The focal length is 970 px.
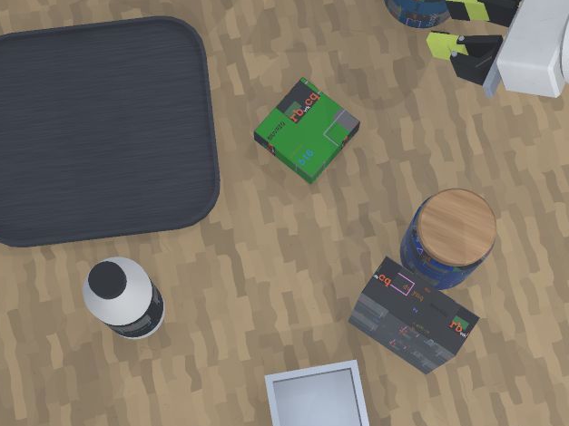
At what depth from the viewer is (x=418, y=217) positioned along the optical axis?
33.77 inches

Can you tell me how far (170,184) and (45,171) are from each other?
0.13 meters

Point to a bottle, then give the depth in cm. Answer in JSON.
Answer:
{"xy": [123, 297], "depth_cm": 81.6}

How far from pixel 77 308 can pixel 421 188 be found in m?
0.36

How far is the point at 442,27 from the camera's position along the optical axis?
103.2cm

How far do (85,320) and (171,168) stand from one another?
17.6 cm

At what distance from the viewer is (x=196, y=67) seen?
1.02 m

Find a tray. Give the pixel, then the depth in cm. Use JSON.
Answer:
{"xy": [319, 419], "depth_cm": 92.6}

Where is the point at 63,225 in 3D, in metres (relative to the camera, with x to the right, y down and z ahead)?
(-0.223, 0.012, 0.974)

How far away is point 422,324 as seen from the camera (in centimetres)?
78.8

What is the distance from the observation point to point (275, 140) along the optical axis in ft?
3.19

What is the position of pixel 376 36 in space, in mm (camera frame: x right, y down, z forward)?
(97, -186, 1029)

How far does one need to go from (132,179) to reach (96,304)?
19.8 cm

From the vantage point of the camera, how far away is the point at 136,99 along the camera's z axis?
39.69 inches

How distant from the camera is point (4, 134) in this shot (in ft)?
3.27

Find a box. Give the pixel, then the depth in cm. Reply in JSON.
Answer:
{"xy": [307, 130], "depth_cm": 97.4}

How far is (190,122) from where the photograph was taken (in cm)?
100.2
